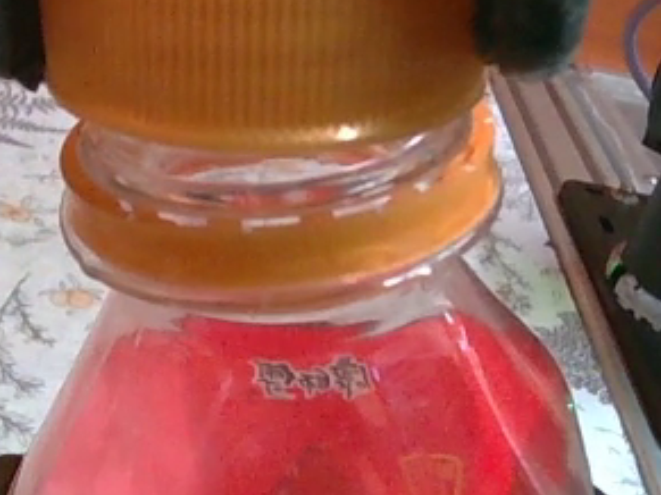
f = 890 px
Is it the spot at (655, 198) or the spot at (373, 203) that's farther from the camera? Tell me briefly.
It would be the spot at (655, 198).

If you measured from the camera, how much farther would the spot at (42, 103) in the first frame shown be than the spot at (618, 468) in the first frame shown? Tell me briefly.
11.4 cm farther.

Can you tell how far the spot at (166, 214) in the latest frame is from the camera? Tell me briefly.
Looks like 5.6 cm.

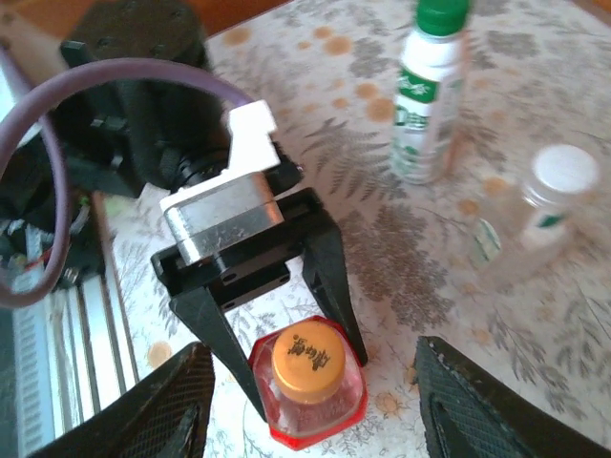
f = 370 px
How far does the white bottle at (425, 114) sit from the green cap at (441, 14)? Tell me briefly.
About 8.5 cm apart.

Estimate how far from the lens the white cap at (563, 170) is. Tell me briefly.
23.0 cm.

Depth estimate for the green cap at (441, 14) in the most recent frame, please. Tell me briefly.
The depth is 26.0 cm.

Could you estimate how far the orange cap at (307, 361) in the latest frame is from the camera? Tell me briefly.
That's 14.6 cm.

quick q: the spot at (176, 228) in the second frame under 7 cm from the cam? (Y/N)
N

